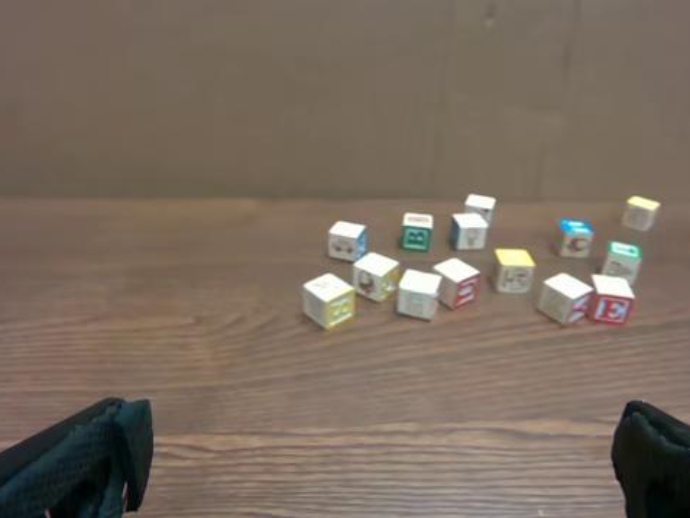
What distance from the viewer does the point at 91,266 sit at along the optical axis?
46.3 centimetres

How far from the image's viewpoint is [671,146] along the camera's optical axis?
1.980 ft

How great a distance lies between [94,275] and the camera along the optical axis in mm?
450

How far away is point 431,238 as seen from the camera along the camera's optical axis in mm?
491

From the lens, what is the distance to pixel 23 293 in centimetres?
42.5

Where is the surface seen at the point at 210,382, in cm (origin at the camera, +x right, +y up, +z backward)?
(-9.4, -8.7, -33.4)

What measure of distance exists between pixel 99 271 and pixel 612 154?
24.65 inches

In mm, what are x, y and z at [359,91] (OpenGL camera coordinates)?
(18, 199, -559)

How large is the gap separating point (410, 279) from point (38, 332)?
300 millimetres

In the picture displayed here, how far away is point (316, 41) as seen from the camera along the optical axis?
532mm

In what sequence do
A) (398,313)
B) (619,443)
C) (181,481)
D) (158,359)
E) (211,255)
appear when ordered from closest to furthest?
(619,443), (181,481), (158,359), (398,313), (211,255)

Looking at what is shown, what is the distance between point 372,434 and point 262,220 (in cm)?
32.6

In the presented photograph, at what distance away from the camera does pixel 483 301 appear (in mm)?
424

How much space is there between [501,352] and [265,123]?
0.390 metres

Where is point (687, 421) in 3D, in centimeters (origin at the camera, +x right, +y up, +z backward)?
(23.2, -11.0, -30.5)

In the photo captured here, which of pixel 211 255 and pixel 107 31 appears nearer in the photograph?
pixel 211 255

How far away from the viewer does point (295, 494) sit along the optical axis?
26.1cm

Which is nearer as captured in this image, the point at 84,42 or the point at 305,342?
the point at 305,342

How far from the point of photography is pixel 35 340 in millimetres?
370

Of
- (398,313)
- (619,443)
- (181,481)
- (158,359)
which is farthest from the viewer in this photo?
(398,313)

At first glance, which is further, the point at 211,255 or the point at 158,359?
the point at 211,255

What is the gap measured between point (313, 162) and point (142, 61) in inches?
8.85

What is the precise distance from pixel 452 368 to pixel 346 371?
7.9cm
